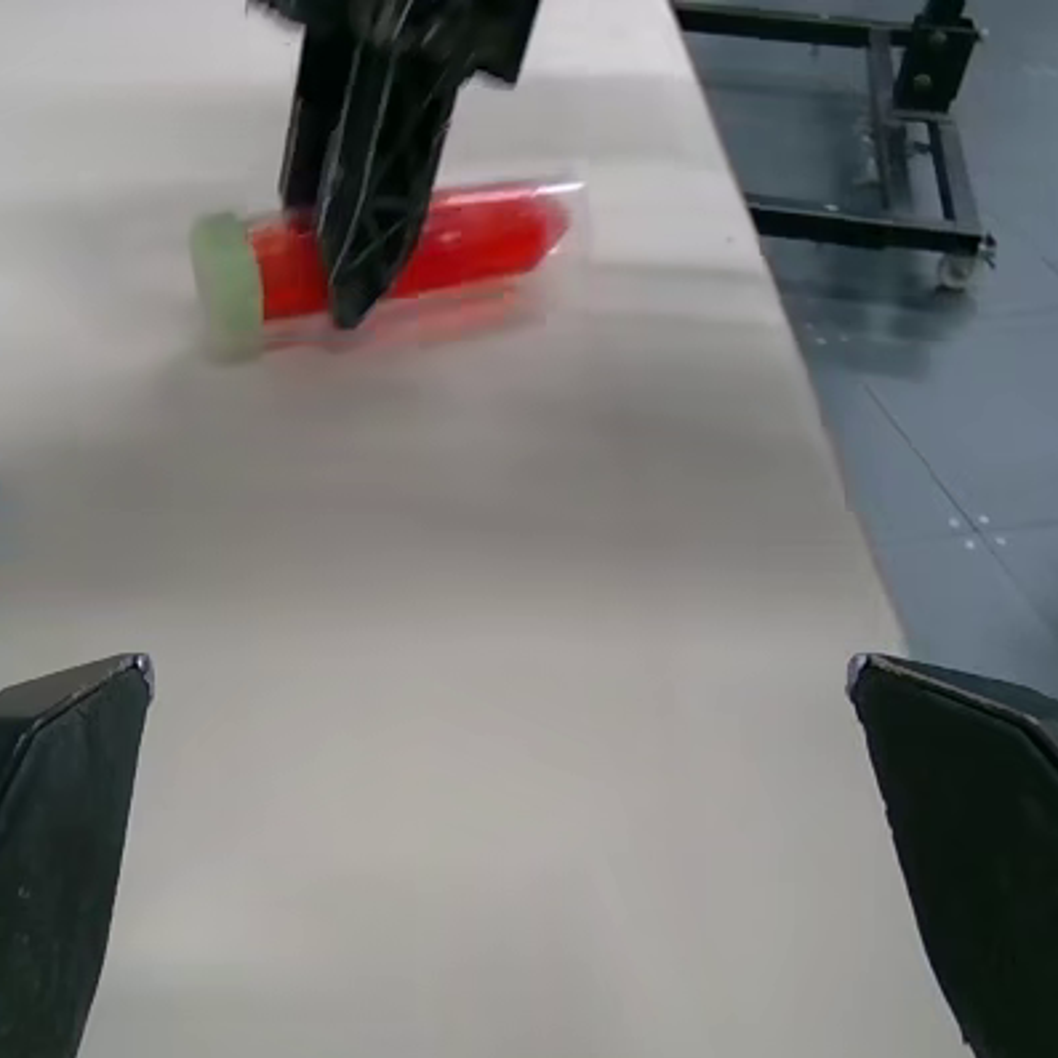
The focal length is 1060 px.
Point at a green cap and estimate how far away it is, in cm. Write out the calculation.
Pixel: (225, 267)
Edges: (213, 218), (247, 355)
Span in the image = sqrt((247 - 213)^2 + (355 - 218)^2) = 141 px
Physical span: about 3.9 cm
Depth = focal length * physical span / span in the image = 1060 * 3.9 / 141 = 29.3 cm
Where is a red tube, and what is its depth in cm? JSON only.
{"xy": [486, 233], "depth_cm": 30.9}
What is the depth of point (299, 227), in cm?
29.8
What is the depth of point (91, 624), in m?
0.242
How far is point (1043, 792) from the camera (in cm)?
7.2
